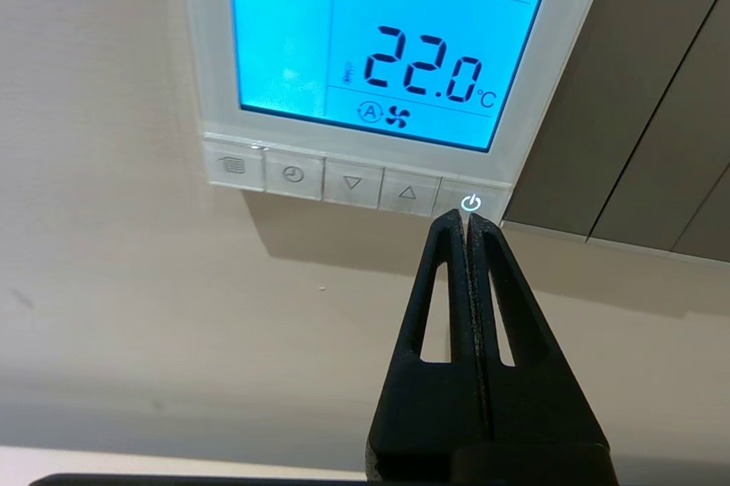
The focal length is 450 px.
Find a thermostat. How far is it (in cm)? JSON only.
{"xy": [375, 84], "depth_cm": 10.8}
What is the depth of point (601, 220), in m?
0.14
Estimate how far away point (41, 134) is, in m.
0.14
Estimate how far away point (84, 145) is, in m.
0.14
